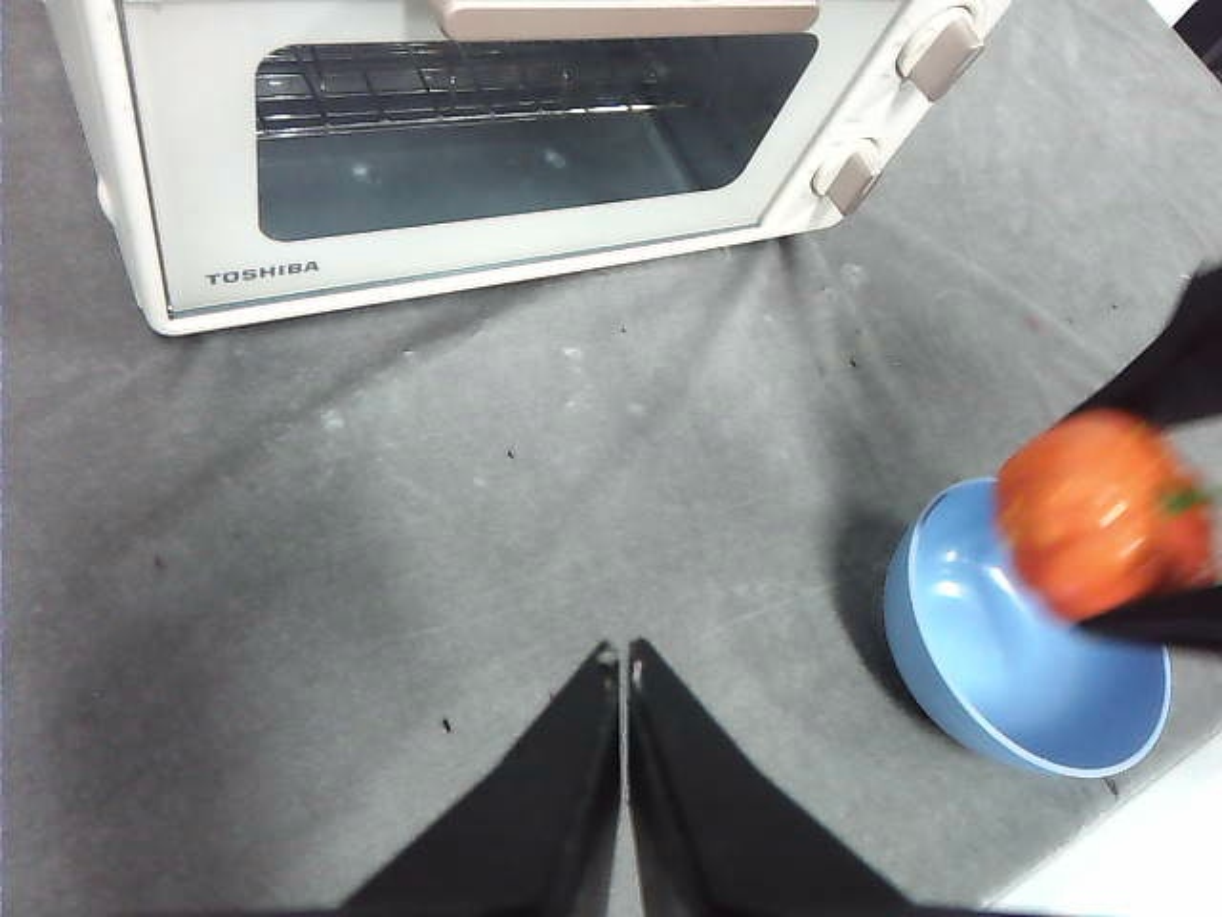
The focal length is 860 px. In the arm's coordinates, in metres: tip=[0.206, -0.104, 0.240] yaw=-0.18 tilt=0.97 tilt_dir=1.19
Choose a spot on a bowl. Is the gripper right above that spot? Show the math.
Bowl: pixel (1041, 696)
Spot straight below the gripper: (449, 869)
Error right in the image ≈ 0.275 m
Error up in the image ≈ 0.087 m
Image right, in the arm's axes = (cos(yaw), sin(yaw)) = (cos(-0.18), sin(-0.18)) = (0.984, -0.179)
Image up, in the arm's axes = (-sin(yaw), cos(yaw)) = (0.179, 0.984)
Move = error right × image right + error up × image up = 0.275 × (0.984, -0.179) + 0.087 × (0.179, 0.984) = (0.286, 0.036) m
Goal = tip + move = (0.206, -0.104) + (0.286, 0.036) = (0.492, -0.068) m
Length of the move = √(0.286² + 0.036²) = 0.288 m
Lined up (within 0.02 m)? 0.288 ≥ 0.02, so no
